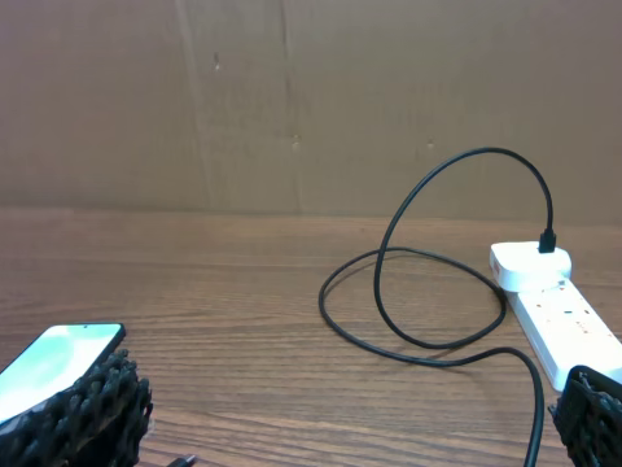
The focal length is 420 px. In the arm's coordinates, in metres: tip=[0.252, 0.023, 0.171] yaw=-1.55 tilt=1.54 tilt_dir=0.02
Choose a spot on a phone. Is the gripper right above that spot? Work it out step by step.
Phone: at (71, 345)
Going straight down, the gripper lands: below the image
Offset right in the image ≈ -0.262 m
Offset up in the image ≈ 0.215 m
Image right, in the arm's axes = (cos(yaw), sin(yaw)) = (cos(-1.55), sin(-1.55)) = (0.021, -1.000)
Image up, in the arm's axes = (-sin(yaw), cos(yaw)) = (1.000, 0.021)
Move = offset right · image right + offset up · image up = -0.262 · (0.021, -1.000) + 0.215 · (1.000, 0.021) = (0.209, 0.267) m
New position = tip + move = (0.252, 0.023) + (0.209, 0.267) = (0.461, 0.290) m
Length of the move = √(0.209² + 0.267²) = 0.339 m
Lined up (within 0.02 m)? 0.339 ≥ 0.02, so no
